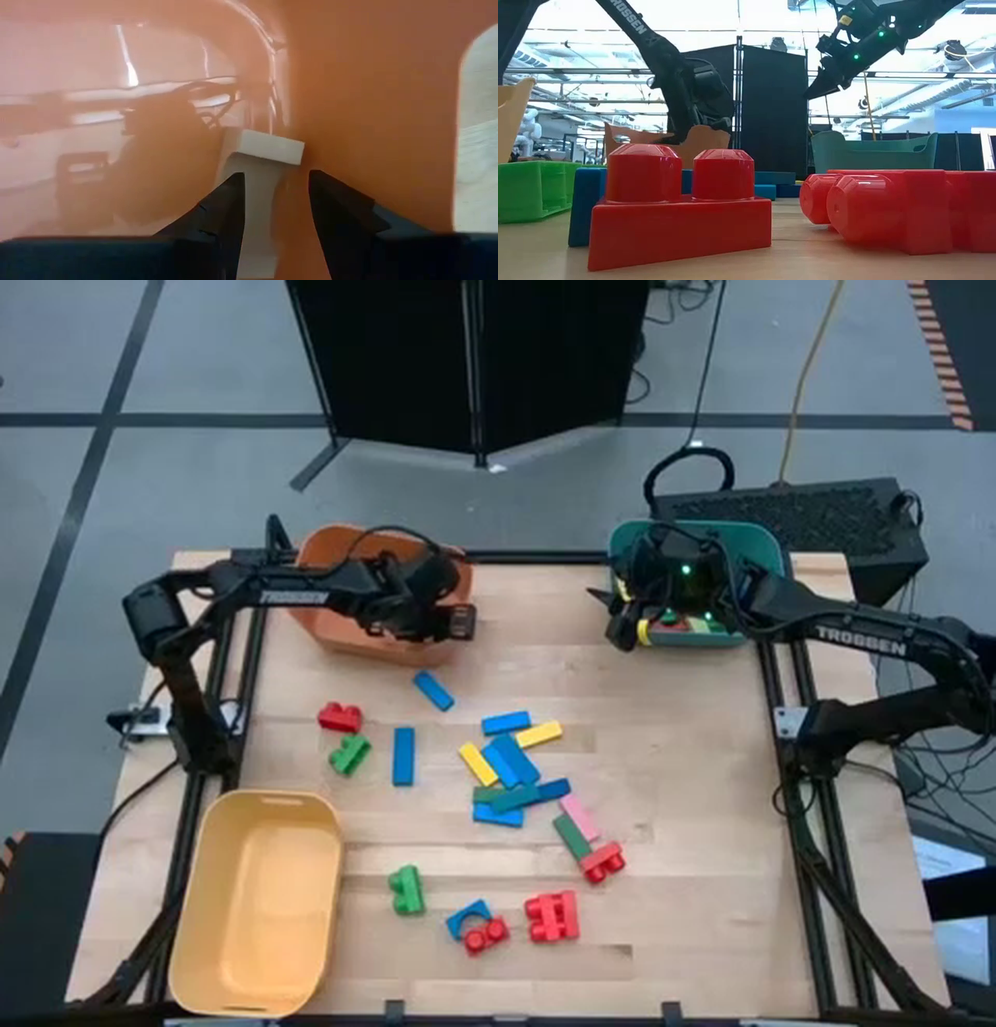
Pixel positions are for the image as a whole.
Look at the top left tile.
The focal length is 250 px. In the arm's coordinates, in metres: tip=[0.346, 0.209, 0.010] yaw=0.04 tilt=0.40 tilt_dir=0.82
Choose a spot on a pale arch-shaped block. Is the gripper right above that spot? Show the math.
Pale arch-shaped block: pixel (261, 167)
Spot straight below the gripper: (267, 182)
Gap right in the picture ≈ -0.003 m
Gap up in the picture ≈ 0.007 m
Picture right, in the arm's axes = (cos(yaw), sin(yaw)) = (cos(0.04), sin(0.04)) = (0.999, 0.040)
Picture up, in the arm's axes = (-sin(yaw), cos(yaw)) = (-0.040, 0.999)
Move = gap right × picture right + gap up × picture up = -0.003 × (0.999, 0.040) + 0.007 × (-0.040, 0.999) = (-0.003, 0.007) m
Goal = tip + move = (0.346, 0.209) + (-0.003, 0.007) = (0.343, 0.216) m
Distance to move = √((-0.003)² + 0.007²) = 0.008 m
Lined up (within 0.02 m)? 0.008 < 0.02, so yes
